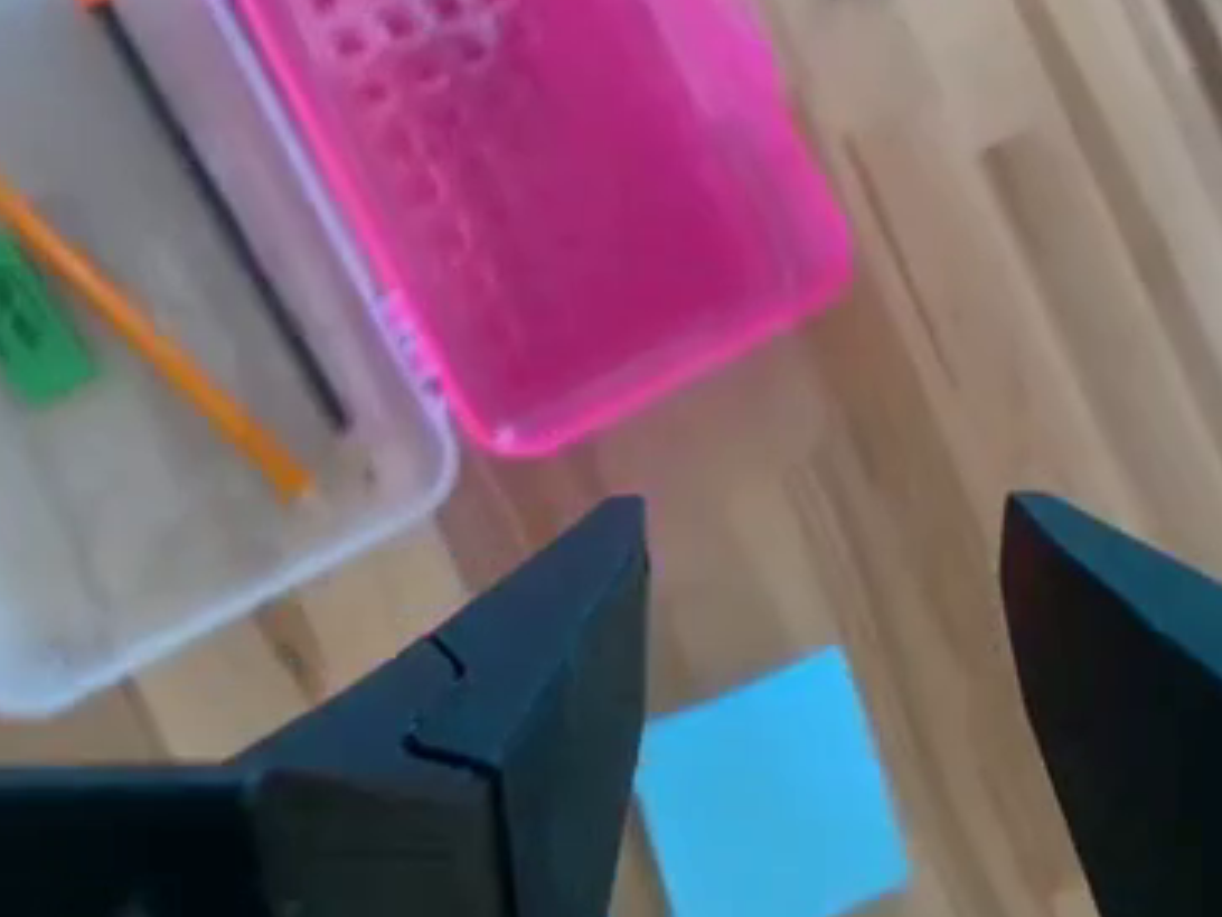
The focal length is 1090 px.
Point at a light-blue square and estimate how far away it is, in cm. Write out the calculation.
Position in the image: (770, 804)
Edge pixels: (648, 845), (880, 775)
Size in the image = sqrt((880 - 648)**2 + (845 - 775)**2) = 242 px
True size ~ 7.8 cm
Distance = focal length * true size / size in the image = 1090 * 7.8 / 242 = 35.1 cm
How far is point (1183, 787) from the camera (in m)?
0.072
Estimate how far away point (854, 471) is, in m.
0.370
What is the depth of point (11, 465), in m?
0.302
